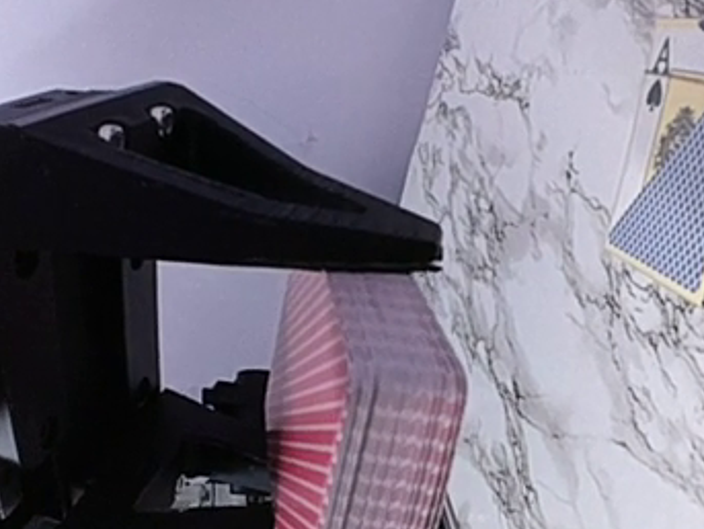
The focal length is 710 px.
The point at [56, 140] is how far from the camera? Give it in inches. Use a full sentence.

Seen from the camera, the point at [56, 140] lies at a depth of 4.3 in.

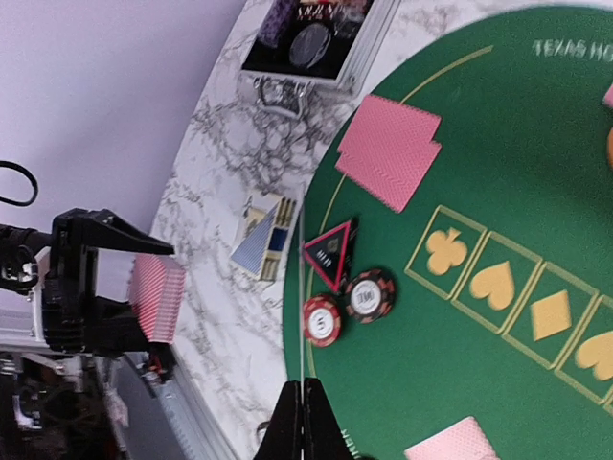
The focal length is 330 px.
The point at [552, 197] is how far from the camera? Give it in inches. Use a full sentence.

Seen from the camera, the point at [552, 197] lies at a depth of 6.8 in.

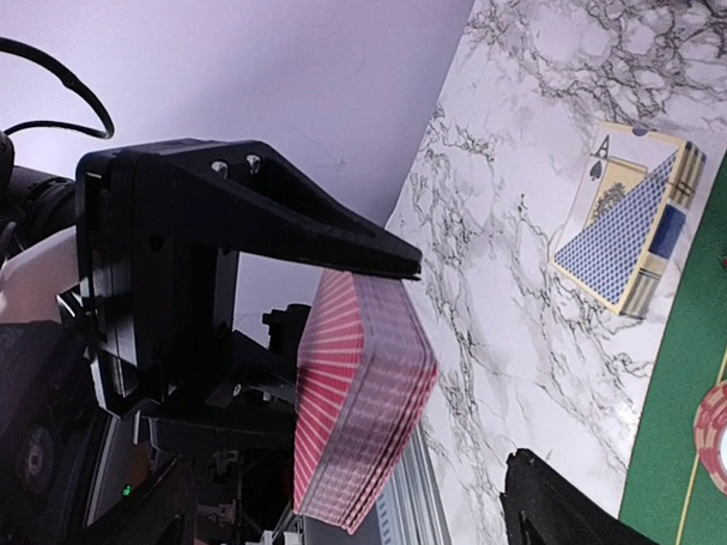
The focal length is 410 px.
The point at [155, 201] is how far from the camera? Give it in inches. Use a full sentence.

Seen from the camera, the point at [155, 201] lies at a depth of 3.8 in.

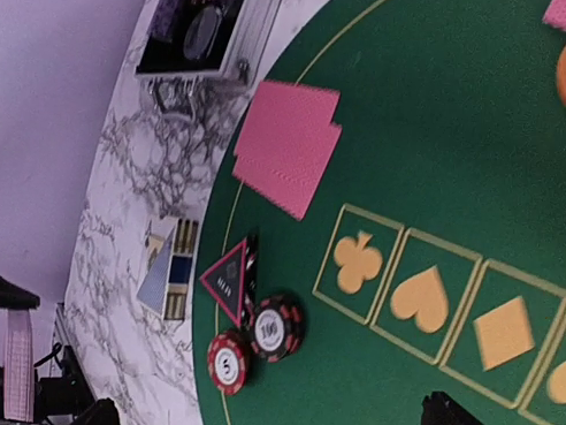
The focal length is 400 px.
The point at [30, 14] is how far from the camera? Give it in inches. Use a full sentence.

Seen from the camera, the point at [30, 14] lies at a depth of 19.1 in.

